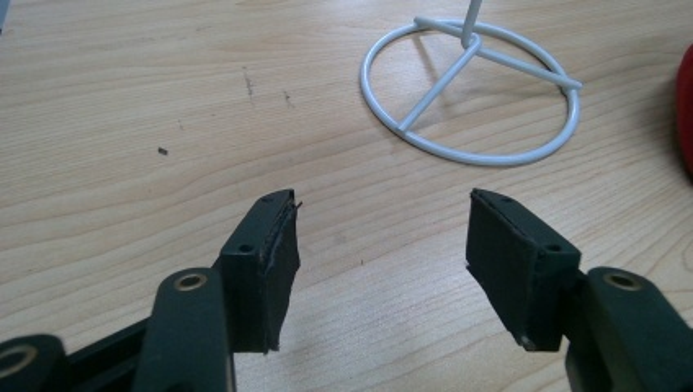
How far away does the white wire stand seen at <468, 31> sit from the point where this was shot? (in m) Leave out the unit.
0.20
